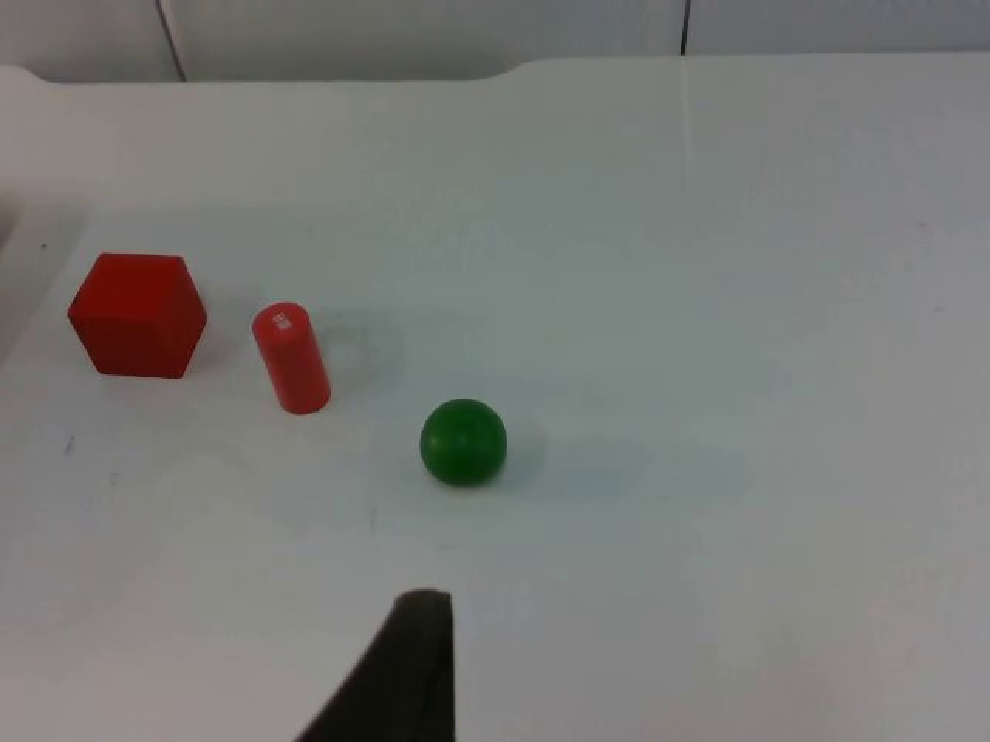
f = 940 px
Query: To keep the cylinder at (283, 328) in the shot while discarding one half, left or right, which half goes?
Result: right
Query: With left and right reversed by mistake, which of the cylinder at (283, 328) or the green ball would be picked as 'the one on the left'?
Result: the green ball
Query: Which side of the red cube at (135, 309) is the midpoint between the red cube at (135, 309) and the green ball, left or right?
Result: right
